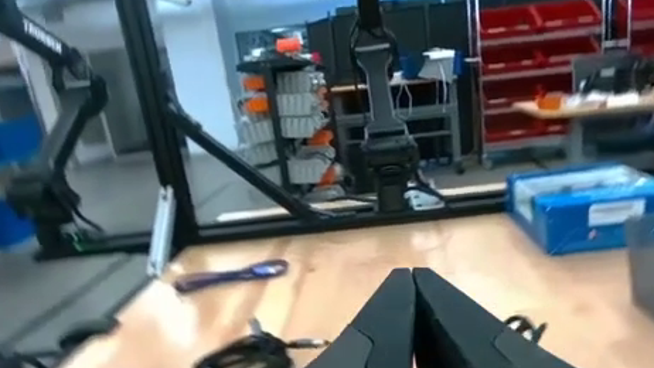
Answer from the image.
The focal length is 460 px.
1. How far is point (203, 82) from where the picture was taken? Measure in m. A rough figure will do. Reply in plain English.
Along the camera's viewing axis, point (203, 82) is 4.88 meters out.
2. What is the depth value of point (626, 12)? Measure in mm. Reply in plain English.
Point (626, 12) has a depth from the camera of 3446 millimeters.
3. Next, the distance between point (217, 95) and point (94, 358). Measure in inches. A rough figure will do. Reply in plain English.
The real-world distance between point (217, 95) and point (94, 358) is approximately 183 inches.
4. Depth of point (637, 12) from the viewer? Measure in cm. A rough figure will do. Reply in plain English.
Looking through the camera, point (637, 12) is about 343 centimeters away.
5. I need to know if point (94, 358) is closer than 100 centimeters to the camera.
yes
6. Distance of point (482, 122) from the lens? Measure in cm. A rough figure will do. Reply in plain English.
Point (482, 122) sits 415 centimeters from the camera.
